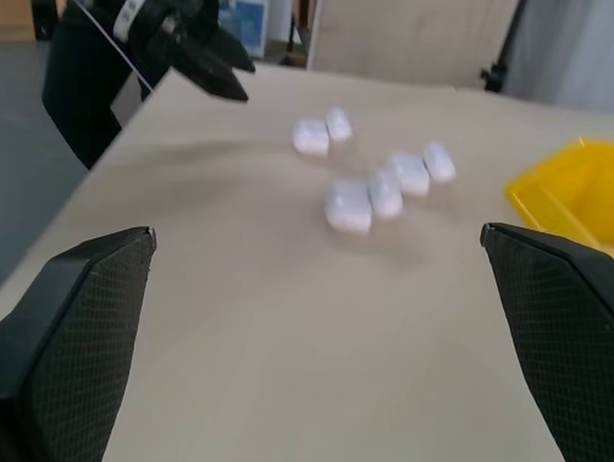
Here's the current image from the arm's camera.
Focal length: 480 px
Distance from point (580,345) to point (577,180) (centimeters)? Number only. 34.6
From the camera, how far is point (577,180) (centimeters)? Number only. 36.8
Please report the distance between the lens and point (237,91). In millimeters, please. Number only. 390
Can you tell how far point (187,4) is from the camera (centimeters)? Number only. 34.8
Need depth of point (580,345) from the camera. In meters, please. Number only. 0.071
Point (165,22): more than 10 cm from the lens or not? yep
